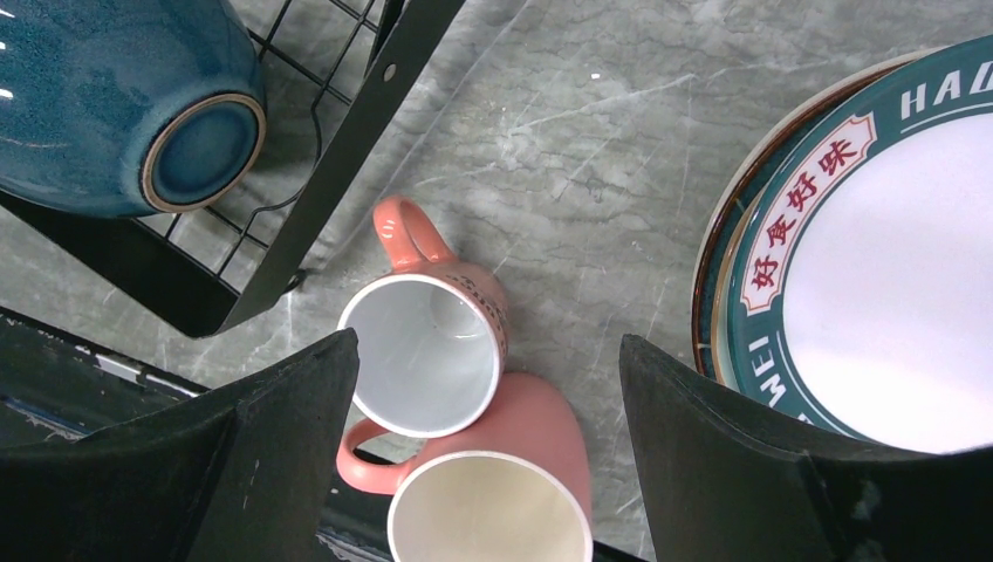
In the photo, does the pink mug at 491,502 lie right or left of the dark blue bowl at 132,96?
right
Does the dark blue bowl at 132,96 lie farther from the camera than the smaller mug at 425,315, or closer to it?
closer
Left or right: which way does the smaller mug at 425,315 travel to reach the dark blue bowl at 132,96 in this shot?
left
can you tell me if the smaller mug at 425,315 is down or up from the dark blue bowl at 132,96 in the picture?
down
